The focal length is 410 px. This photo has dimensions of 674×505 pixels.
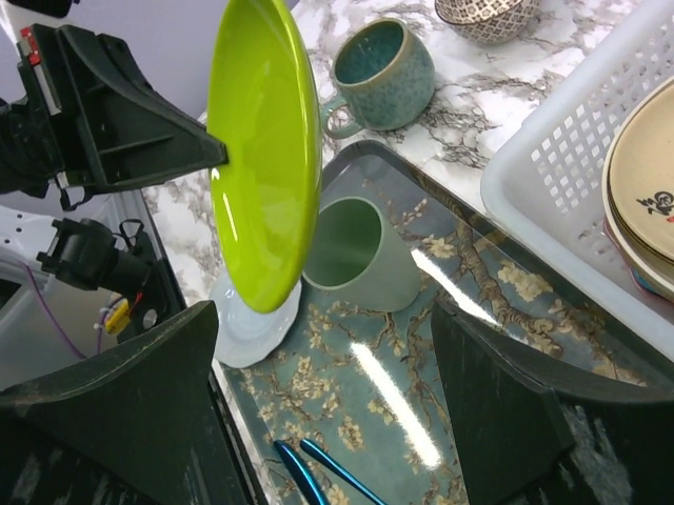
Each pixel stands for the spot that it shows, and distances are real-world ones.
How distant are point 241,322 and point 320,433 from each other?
0.537 feet

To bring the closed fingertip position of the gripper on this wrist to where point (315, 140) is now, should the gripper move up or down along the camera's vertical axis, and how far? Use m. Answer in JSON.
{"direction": "up", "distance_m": 0.058}

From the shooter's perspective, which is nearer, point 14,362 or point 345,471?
point 345,471

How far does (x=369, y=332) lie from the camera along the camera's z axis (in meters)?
0.397

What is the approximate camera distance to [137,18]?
0.671 m

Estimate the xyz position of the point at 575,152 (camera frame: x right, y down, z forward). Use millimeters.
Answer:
(172, -75, 298)

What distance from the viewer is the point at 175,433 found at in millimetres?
109

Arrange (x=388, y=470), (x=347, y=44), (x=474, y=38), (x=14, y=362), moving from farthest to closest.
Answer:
1. (x=14, y=362)
2. (x=347, y=44)
3. (x=474, y=38)
4. (x=388, y=470)

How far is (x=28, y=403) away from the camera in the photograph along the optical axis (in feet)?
0.202

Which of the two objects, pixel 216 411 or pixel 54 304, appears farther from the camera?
pixel 54 304

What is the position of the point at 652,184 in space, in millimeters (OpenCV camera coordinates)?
(203, -46, 265)

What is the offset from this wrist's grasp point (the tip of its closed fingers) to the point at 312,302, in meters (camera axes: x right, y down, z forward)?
(-0.024, 0.032, 0.299)

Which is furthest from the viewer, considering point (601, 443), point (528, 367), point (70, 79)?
point (70, 79)

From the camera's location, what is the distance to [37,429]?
0.198 ft

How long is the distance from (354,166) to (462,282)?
206mm

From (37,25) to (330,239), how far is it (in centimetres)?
23.8

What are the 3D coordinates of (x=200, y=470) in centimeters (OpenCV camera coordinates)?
(-15.1, 23.4, 44.3)

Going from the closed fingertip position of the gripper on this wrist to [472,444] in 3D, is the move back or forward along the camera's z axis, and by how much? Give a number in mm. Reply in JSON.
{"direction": "back", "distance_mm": 46}

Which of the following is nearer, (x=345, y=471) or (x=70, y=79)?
(x=70, y=79)

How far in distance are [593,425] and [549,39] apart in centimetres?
48.3

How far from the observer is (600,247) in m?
0.321

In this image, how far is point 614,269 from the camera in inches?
12.09

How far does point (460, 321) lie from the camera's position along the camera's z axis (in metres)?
0.115

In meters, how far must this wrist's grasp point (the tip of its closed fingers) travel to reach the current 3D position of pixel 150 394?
0.067

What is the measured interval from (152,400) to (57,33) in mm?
257

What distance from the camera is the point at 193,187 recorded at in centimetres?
68.4

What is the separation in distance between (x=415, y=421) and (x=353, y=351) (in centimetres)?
8.7
